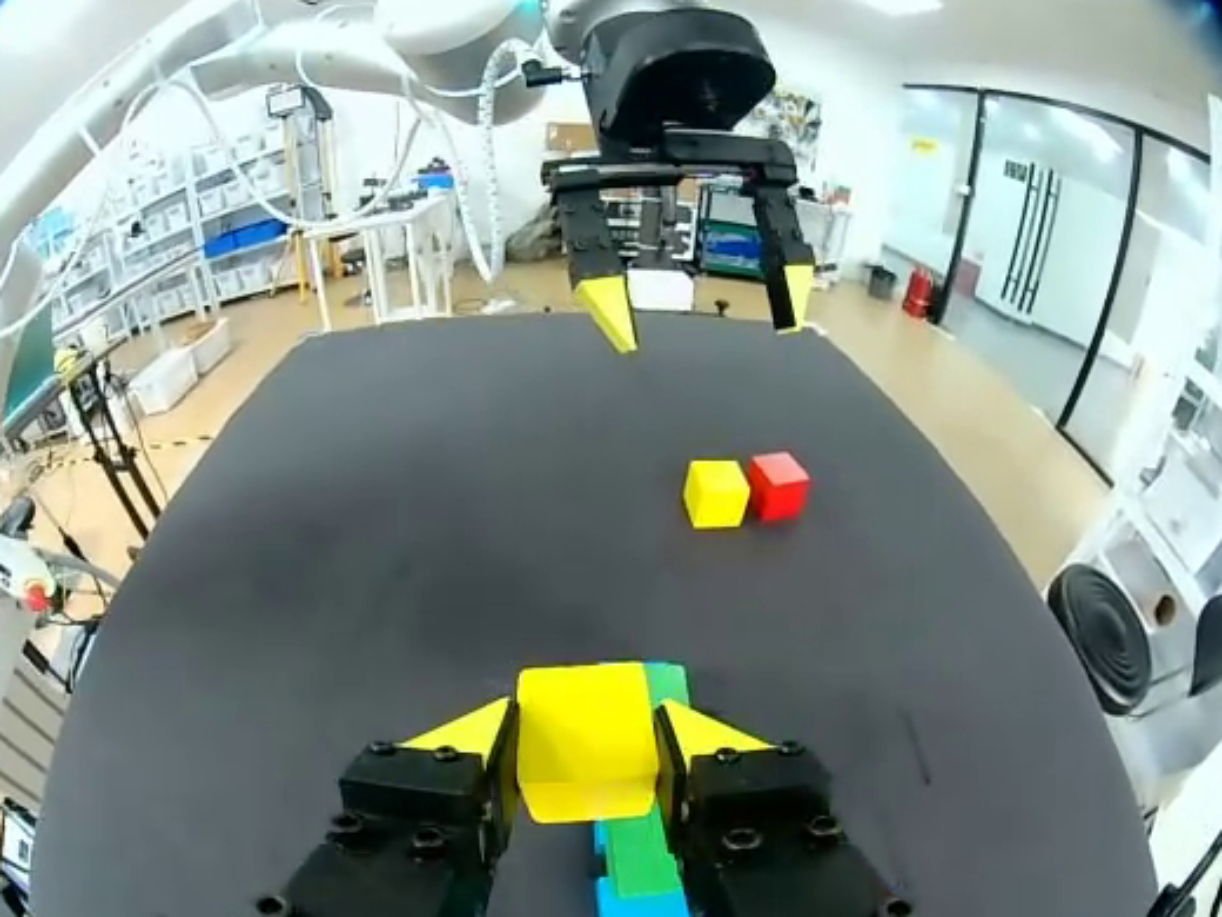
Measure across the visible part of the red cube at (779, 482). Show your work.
Real span ≈ 4.1 cm
Edge pixels: (775, 455), (785, 518)
Span in the image = sqrt((785 - 775)^2 + (518 - 455)^2) = 64 px
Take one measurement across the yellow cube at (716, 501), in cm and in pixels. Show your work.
Real span ≈ 4.0 cm
Edge pixels: (716, 462), (716, 527)
Span in the image = 527 - 462 = 65 px
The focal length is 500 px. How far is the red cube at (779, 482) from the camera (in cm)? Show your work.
Distance = focal length * real span / span in the image = 500 * 4.1 / 64 = 32.0 cm
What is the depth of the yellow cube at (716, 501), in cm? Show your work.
Distance = focal length * real span / span in the image = 500 * 4.0 / 65 = 30.8 cm
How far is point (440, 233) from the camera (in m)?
2.724
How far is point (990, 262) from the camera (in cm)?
264.7
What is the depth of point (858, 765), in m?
0.189
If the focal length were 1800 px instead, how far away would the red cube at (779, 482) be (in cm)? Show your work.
Distance = focal length * real span / span in the image = 1800 * 4.1 / 64 = 115.3 cm
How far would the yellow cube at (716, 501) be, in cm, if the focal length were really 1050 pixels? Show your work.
Distance = focal length * real span / span in the image = 1050 * 4.0 / 65 = 64.6 cm
